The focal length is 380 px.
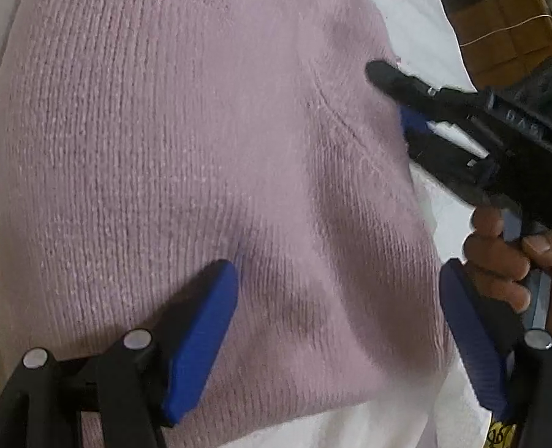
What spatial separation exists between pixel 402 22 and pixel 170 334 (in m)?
0.447

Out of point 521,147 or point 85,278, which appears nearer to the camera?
point 85,278

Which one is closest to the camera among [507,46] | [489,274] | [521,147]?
[521,147]

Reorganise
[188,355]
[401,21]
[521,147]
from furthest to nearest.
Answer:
[401,21]
[521,147]
[188,355]

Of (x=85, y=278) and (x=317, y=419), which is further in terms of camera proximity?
(x=317, y=419)

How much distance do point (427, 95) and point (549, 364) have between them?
6.45 inches

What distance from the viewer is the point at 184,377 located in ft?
0.271

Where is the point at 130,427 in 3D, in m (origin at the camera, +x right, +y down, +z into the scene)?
(-0.029, 0.039, 0.061)

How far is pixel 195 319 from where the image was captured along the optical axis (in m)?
0.096

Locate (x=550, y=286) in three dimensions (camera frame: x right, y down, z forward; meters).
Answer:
(0.170, 0.046, 0.190)

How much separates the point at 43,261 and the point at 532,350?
0.128 m

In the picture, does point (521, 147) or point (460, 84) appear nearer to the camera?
point (521, 147)

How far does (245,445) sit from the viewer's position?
0.533 ft

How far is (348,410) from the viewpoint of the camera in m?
0.207

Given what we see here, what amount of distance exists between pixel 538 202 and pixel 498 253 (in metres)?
0.041

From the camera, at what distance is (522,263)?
7.34 inches

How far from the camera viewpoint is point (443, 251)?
13.68 inches

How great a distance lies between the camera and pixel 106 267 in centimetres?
10.1

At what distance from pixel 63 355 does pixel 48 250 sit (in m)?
0.032

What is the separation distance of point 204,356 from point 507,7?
1.754 m

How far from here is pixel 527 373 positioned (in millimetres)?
67

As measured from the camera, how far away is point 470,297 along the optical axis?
0.094m

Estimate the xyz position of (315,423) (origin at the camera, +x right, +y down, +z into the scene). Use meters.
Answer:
(0.017, 0.113, 0.191)
